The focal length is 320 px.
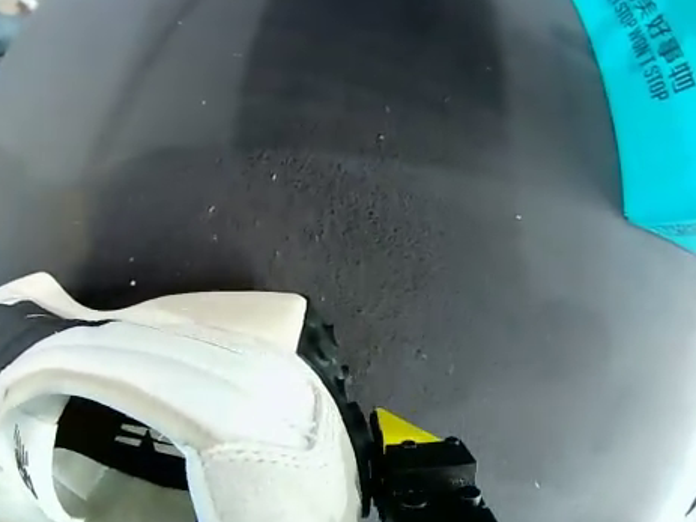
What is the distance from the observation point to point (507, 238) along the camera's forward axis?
15.4 centimetres

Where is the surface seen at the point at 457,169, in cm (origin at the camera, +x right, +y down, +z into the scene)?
(5.7, -4.9, 15.3)

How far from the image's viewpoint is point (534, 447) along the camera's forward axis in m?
0.154

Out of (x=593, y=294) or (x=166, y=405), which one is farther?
(x=593, y=294)

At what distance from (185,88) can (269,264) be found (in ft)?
0.388

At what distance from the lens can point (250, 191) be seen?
147mm

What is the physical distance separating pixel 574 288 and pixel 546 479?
0.140 meters

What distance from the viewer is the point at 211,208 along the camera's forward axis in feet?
0.479

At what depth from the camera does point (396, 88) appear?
0.502ft

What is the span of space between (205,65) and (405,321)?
0.184m

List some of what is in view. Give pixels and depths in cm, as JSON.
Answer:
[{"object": "white shoe", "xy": [146, 391], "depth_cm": 5.8}]

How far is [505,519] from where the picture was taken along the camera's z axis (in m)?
0.152

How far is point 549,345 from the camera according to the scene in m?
0.155

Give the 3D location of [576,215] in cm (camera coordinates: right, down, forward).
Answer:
(14.1, -3.2, 15.8)

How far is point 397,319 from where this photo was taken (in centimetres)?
15.0

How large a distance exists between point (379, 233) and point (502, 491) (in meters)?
0.188

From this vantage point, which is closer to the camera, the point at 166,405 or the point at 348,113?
the point at 166,405
